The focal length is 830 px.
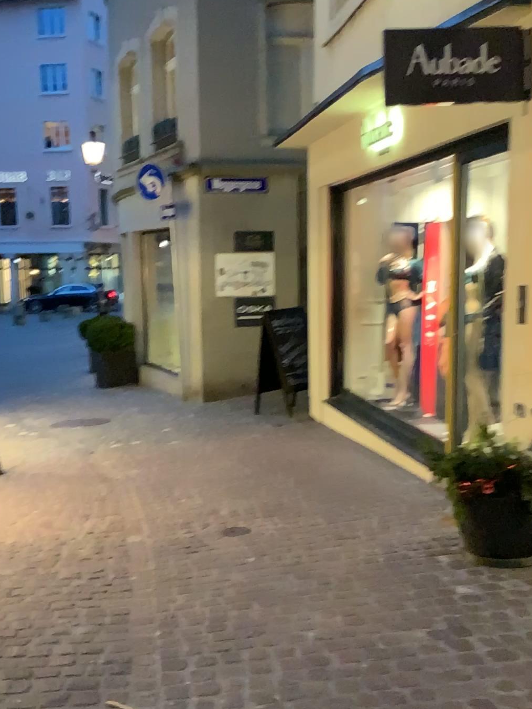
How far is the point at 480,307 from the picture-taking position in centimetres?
483

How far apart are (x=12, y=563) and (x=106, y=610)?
900mm

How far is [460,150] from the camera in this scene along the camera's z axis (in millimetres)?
4830

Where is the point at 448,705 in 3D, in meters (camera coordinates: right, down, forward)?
(0.59, 1.13, 2.69)

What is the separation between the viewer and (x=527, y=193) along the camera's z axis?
13.9 ft

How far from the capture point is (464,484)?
408 cm

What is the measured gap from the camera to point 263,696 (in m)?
2.78

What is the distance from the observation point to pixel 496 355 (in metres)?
4.71

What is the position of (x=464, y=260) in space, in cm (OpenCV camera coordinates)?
(118, -56, 497)

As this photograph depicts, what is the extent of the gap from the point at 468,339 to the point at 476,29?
173 cm

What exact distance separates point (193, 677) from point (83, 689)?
38cm

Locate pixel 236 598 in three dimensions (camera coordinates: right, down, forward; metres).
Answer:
(-0.13, 1.10, 3.74)

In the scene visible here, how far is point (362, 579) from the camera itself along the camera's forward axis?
12.9ft

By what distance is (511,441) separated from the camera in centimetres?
452

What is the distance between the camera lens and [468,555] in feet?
13.6
